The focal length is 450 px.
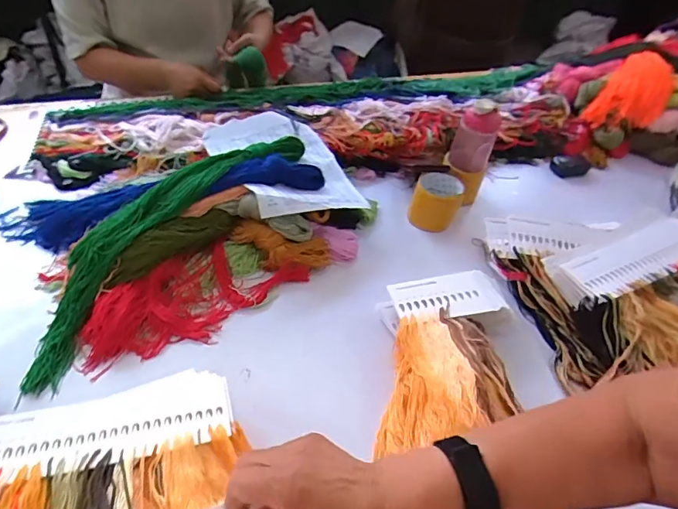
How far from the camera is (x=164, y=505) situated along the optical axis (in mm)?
415

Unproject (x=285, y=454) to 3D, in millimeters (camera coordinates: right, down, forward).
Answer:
(-40, 148, 328)

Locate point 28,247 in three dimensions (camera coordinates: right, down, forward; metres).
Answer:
(-0.509, -0.012, 0.695)

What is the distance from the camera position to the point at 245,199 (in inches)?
27.51

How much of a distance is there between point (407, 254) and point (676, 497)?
514 millimetres

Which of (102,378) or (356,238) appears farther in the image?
(356,238)

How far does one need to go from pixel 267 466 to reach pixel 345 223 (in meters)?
0.554

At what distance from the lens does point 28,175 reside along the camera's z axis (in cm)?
82.2

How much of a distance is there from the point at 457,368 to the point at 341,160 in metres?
0.517

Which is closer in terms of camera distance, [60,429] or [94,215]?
[60,429]

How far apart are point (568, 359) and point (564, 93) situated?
83.8 cm

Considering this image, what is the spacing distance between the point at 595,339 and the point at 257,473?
1.818ft

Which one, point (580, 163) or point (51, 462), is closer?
point (51, 462)

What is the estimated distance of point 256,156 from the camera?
0.752m

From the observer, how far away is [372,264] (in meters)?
0.756

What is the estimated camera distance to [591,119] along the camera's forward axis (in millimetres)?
1141

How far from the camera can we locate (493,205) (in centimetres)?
92.9

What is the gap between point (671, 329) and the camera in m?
0.654

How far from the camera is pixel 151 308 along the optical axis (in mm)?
618

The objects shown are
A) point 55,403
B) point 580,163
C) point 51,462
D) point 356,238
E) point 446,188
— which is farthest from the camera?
point 580,163

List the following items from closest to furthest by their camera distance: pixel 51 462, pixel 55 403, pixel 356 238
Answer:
pixel 51 462 < pixel 55 403 < pixel 356 238

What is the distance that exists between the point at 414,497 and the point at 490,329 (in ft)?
1.237

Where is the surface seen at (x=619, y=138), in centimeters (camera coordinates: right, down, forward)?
(67.2, -27.8, 112.5)
